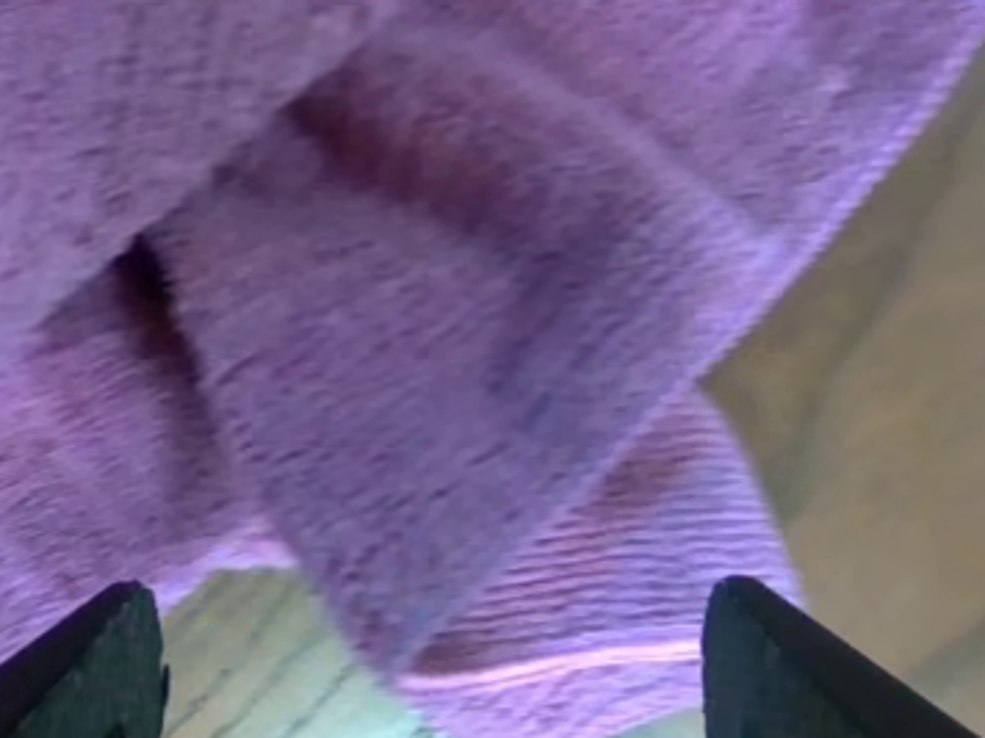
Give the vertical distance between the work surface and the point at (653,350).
1.4 inches

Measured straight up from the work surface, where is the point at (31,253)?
1.8 inches

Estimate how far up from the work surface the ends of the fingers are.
2.4 inches

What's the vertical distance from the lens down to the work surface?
6.0 inches

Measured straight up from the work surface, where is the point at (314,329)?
1.4 inches

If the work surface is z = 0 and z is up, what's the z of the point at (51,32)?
2.1 inches

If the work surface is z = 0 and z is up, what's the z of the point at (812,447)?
0.0 inches

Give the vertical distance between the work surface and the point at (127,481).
1.3 inches

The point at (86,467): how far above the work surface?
1.3 inches

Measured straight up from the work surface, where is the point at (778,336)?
0.0 inches

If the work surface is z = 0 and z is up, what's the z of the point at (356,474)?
1.8 inches

